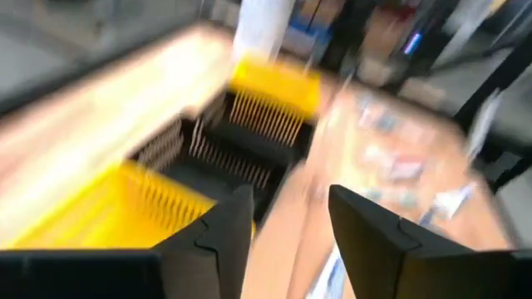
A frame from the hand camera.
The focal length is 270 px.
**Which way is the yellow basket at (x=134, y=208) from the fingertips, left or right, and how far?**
left 0.151 metres

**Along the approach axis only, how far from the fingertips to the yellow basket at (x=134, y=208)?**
0.146 metres

